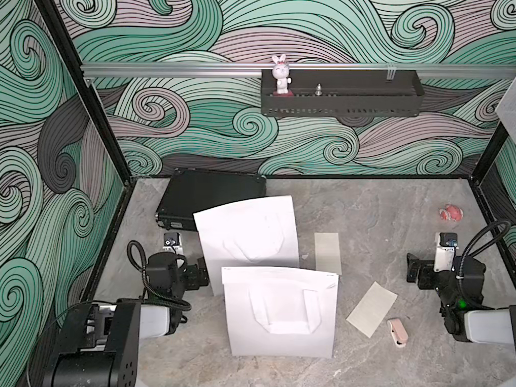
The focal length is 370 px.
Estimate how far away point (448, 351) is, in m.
0.867
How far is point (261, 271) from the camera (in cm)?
72.1
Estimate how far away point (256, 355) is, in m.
0.862
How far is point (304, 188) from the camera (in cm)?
121.4
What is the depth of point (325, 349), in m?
0.822
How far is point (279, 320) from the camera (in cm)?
77.4
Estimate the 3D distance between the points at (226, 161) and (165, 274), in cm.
57.1
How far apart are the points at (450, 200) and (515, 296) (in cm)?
34.2
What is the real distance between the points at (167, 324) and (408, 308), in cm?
59.3
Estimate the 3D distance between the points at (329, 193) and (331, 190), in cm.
1.3
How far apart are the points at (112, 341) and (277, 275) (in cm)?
33.0
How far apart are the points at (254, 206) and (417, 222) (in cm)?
54.9
